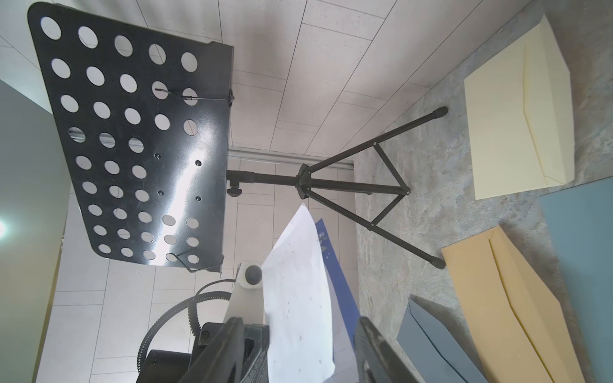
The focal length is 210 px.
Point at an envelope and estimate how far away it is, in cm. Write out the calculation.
Location: (518, 88)
Edges: (513, 42), (528, 190)
Size in pixels = sqrt((528 - 513)^2 + (190 - 42)^2) = 149 px
Real size: about 21.8 cm
Depth = focal length * real size / size in pixels = 210 * 21.8 / 149 = 30.7 cm
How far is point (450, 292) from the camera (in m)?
0.421
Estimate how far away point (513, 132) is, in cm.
33.1
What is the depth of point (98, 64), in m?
0.308
